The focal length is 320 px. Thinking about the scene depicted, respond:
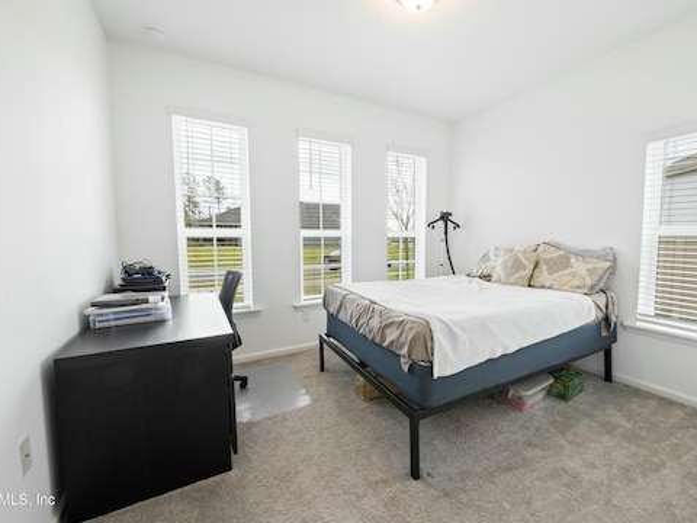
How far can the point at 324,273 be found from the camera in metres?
3.76

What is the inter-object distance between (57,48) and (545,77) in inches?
145

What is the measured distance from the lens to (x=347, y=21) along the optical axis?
2379mm

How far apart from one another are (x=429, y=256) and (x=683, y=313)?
2660 millimetres

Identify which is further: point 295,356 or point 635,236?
point 295,356

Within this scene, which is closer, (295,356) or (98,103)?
(98,103)

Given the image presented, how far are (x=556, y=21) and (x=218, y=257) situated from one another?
11.3ft

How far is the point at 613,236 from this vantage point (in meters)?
2.55

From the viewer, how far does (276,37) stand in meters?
2.65

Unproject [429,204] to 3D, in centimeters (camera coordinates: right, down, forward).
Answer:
(113, -78, 428)

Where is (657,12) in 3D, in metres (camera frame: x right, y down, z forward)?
(2.18, -1.76, 2.02)

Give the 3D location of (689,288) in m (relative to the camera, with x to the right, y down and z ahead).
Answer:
(2.61, 0.21, 2.16)

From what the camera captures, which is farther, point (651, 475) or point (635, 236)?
point (635, 236)

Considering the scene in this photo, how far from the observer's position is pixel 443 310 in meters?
1.95

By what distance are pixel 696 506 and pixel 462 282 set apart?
2.06 m

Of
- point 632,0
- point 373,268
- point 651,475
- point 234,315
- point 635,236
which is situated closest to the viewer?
point 651,475

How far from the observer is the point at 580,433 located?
6.16 feet

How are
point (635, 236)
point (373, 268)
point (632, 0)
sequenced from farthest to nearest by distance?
1. point (373, 268)
2. point (635, 236)
3. point (632, 0)

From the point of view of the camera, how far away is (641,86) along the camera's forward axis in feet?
7.65

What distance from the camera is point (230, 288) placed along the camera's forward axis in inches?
102

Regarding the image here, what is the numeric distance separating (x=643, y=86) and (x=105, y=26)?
4.21 meters

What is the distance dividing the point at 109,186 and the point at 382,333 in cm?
243

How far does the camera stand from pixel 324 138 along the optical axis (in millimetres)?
3558
